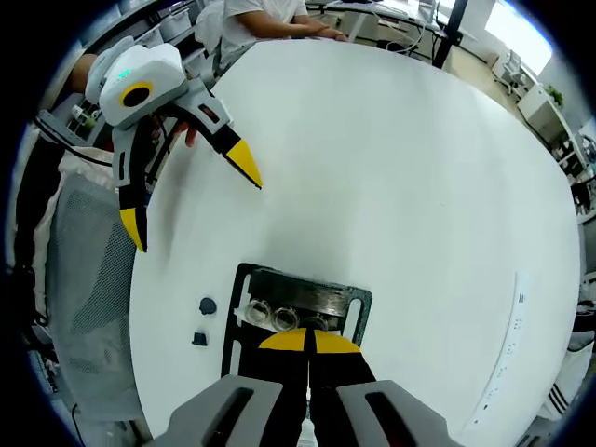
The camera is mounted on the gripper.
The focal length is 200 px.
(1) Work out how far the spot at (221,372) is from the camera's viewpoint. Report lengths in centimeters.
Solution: 17
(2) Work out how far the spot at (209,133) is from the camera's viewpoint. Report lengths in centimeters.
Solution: 14
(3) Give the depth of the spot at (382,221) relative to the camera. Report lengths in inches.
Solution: 8
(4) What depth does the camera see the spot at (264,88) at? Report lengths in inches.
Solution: 10
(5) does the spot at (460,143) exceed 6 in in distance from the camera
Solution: yes
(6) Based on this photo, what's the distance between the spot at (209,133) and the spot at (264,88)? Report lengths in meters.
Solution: 0.19
